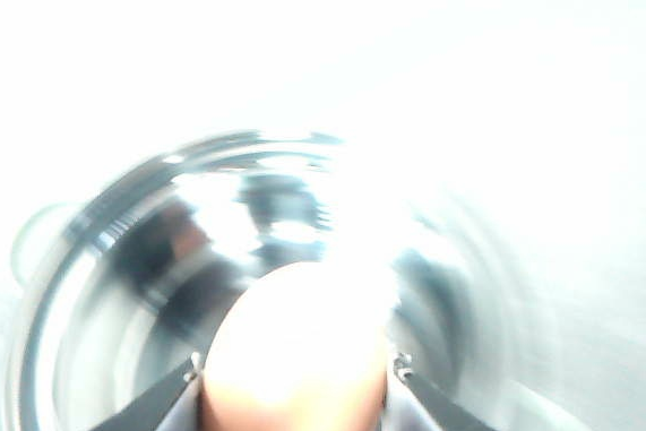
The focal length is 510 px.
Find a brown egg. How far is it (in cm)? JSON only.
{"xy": [292, 396], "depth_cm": 10.4}
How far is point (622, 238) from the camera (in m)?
0.37
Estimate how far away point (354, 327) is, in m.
0.12
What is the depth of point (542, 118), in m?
0.41
